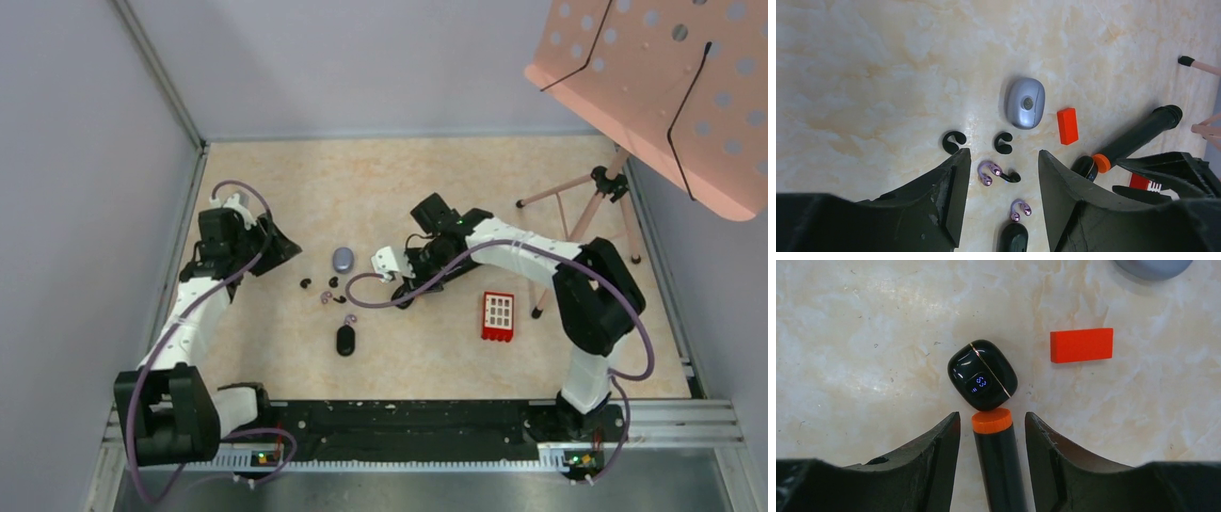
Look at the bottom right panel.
physical length of the small red block at (1081, 345) = 5 cm
depth reading for the glossy black charging case at (981, 382) = 17 cm
point-to-point distance the microphone at (1000, 470)–the glossy black charging case at (981, 382) = 7 cm
